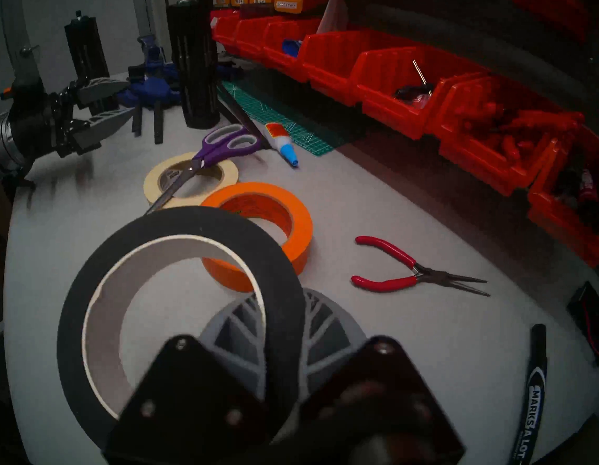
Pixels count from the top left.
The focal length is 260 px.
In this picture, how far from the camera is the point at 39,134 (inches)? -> 9.5 inches
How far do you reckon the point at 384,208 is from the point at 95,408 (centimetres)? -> 32.3 centimetres
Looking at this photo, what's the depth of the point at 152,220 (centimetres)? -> 11.4 centimetres
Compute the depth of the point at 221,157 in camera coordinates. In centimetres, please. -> 31.9 centimetres
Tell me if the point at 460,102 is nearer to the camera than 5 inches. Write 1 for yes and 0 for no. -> 0
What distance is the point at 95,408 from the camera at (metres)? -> 0.079 metres
